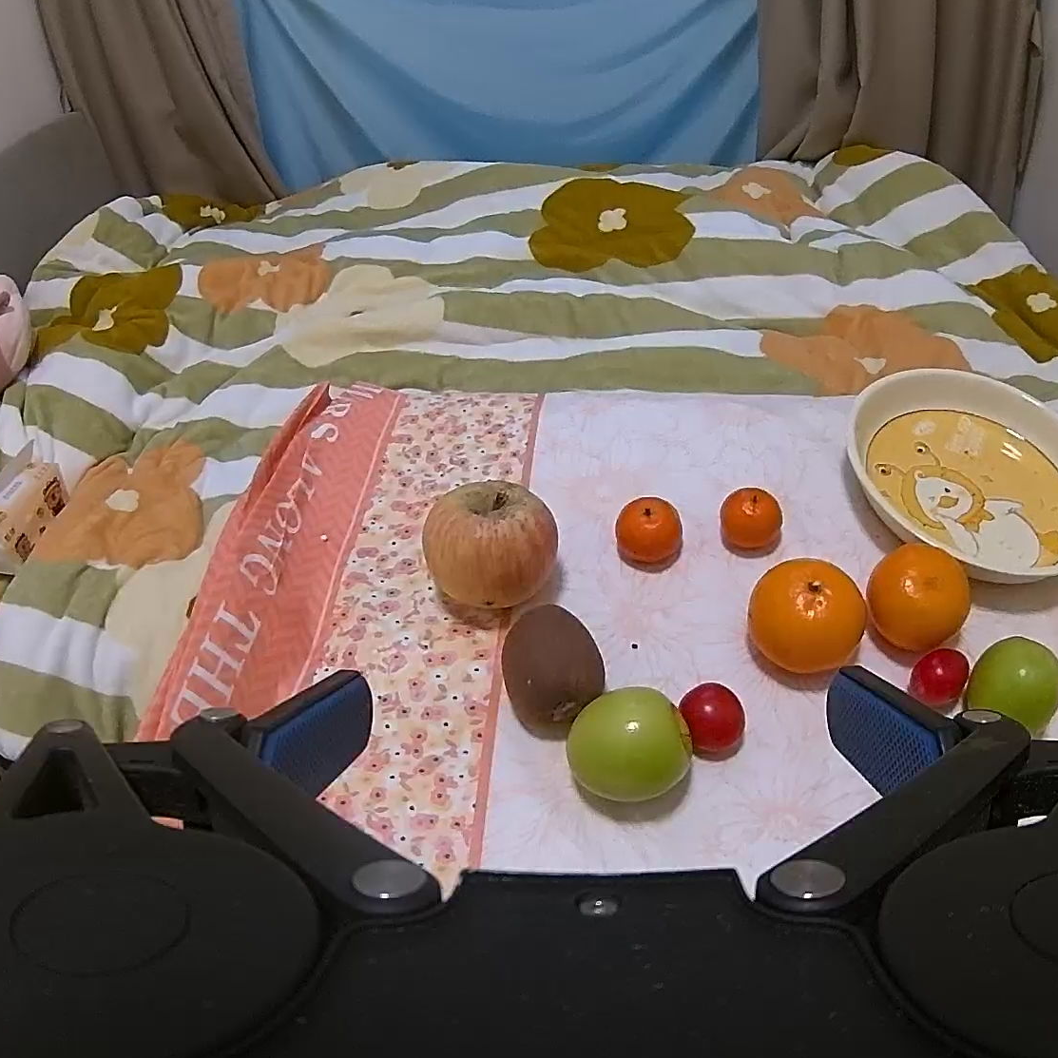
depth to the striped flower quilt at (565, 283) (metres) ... 0.96
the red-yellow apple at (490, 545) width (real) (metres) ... 0.07
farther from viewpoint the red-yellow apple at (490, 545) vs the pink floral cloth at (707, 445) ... pink floral cloth
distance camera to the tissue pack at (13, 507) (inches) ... 24
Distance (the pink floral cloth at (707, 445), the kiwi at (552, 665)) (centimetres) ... 21
